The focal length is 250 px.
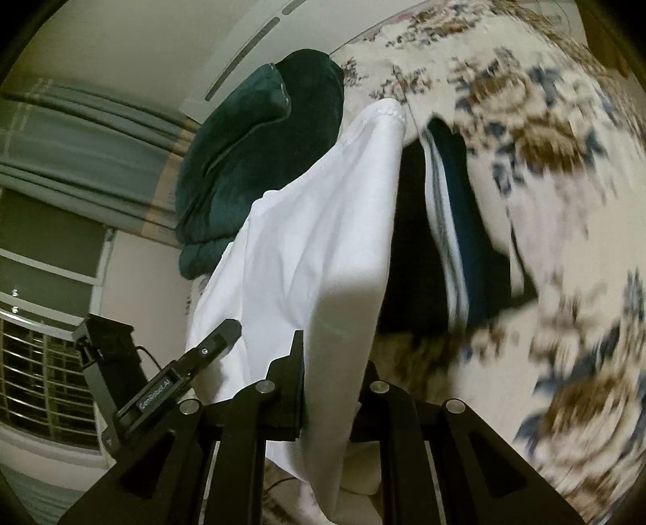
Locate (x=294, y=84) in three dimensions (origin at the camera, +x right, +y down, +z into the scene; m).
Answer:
(-0.087, -0.571, 0.588)

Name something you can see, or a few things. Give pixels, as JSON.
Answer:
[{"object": "white garment", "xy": [314, 250]}]

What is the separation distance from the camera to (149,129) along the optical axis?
3.354 ft

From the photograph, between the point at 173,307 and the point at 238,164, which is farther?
the point at 173,307

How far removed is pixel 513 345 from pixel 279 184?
522mm

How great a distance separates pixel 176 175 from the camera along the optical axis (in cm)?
118.6

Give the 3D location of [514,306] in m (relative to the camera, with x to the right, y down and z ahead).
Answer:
(0.242, 0.042, 0.243)

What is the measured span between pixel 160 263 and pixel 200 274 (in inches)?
18.52

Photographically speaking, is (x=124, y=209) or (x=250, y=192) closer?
(x=250, y=192)

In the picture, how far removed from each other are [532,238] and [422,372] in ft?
0.79

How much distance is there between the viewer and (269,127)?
56.0 centimetres

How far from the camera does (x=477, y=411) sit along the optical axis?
0.798 ft

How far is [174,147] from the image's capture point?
1.16 meters

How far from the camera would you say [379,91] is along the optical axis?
1.614 ft

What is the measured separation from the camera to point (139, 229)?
3.307 ft

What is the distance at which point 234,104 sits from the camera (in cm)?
59.0

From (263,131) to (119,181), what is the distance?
38.86 inches

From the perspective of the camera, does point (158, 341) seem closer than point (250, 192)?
No
